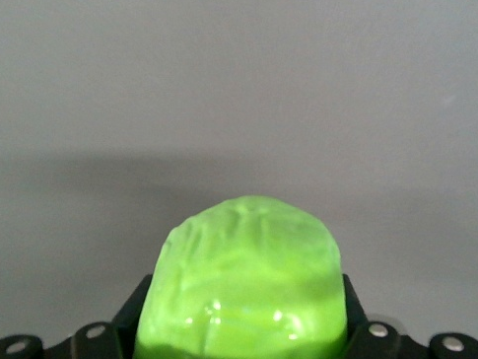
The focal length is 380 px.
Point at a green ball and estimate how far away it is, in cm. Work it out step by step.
Pixel: (244, 313)
Edge pixels: (147, 296), (344, 296)
Size in pixels = 344 - 147 = 197 px
Physical size ≈ 6.8 cm
Distance from the camera = focal length · physical size / size in pixels = 380 · 6.8 / 197 = 13.1 cm
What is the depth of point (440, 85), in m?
0.282
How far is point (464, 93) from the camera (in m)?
0.284
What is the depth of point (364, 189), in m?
0.306
